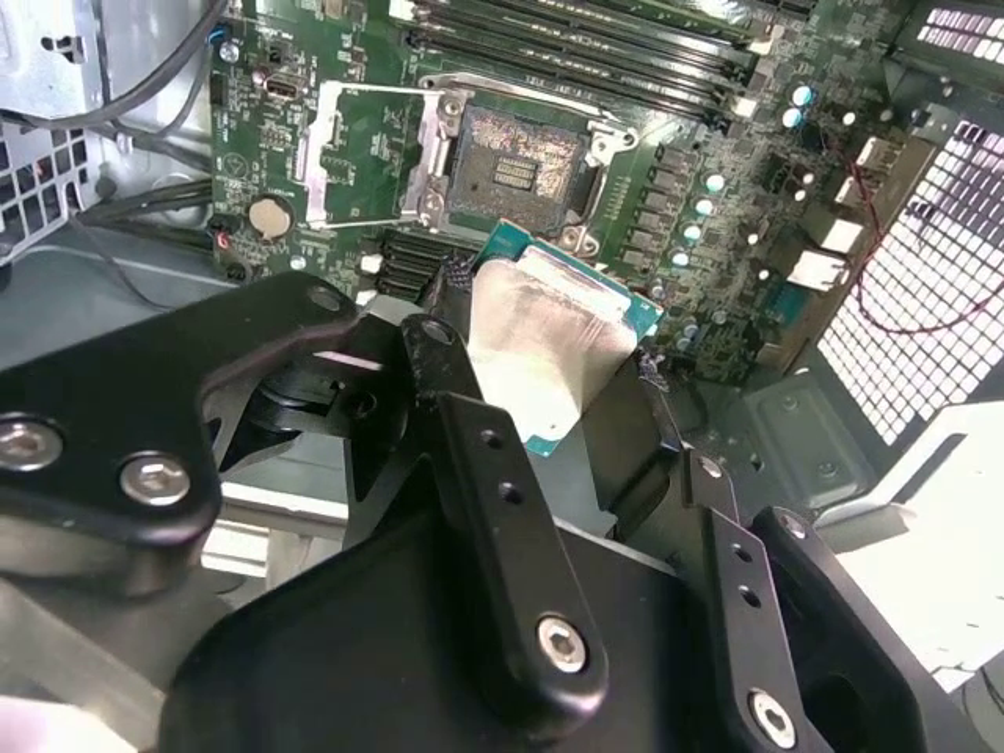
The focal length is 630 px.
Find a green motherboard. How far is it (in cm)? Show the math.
Pixel: (664, 140)
Edges: (214, 192), (832, 192)
Size in pixels = 832 − 214 = 618 px
True size ≈ 29.9 cm
Distance from the camera = focal length × true size ÷ size in pixels = 630 × 29.9 ÷ 618 = 30.5 cm
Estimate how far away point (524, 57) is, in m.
0.266
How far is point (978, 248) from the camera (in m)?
0.223
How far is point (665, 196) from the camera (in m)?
0.296
